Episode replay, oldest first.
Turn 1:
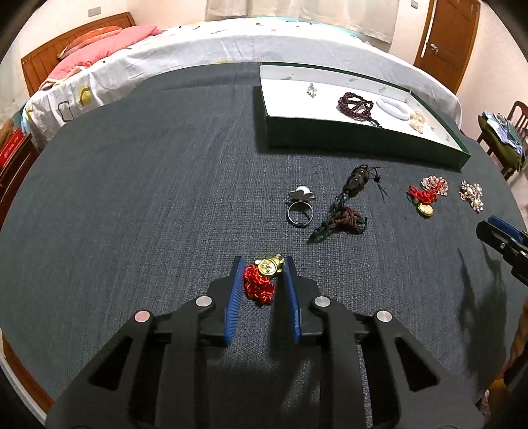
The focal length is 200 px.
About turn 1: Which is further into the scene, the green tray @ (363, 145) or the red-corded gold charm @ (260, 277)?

the green tray

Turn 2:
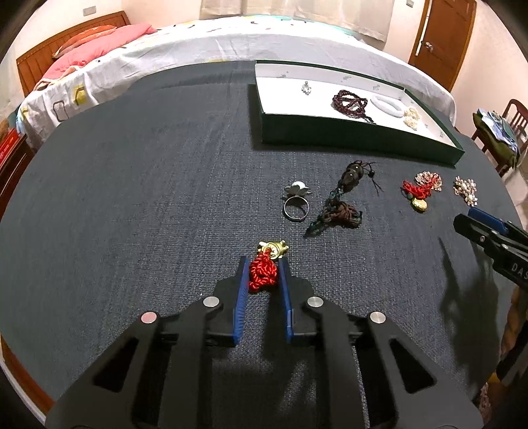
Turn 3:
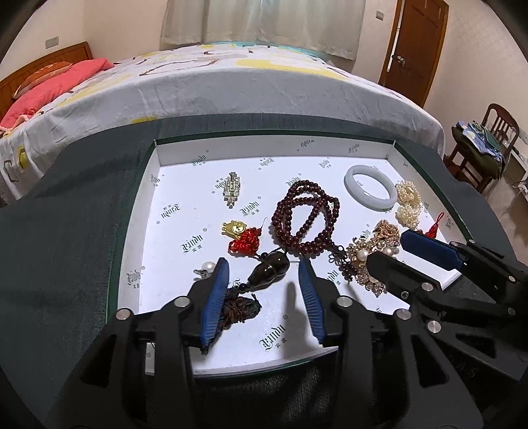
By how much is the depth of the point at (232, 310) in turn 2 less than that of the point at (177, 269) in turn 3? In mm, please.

66 mm

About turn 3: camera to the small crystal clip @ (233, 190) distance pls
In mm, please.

188 mm

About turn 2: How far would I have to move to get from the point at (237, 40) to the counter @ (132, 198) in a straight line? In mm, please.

506 mm

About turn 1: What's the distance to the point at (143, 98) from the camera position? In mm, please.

275 mm

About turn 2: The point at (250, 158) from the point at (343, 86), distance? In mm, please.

280 mm

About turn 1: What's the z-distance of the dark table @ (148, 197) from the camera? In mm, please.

156 mm

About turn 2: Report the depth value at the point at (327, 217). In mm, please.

138 mm

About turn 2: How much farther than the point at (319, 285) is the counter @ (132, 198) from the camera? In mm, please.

29 mm

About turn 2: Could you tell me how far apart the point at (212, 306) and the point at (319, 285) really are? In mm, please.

80 mm

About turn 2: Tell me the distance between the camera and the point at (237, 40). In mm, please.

391 mm

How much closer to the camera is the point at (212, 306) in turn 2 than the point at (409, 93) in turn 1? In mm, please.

231 mm

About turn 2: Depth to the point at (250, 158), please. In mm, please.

184 mm

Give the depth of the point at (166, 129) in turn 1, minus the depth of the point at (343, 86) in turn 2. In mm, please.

-99 mm

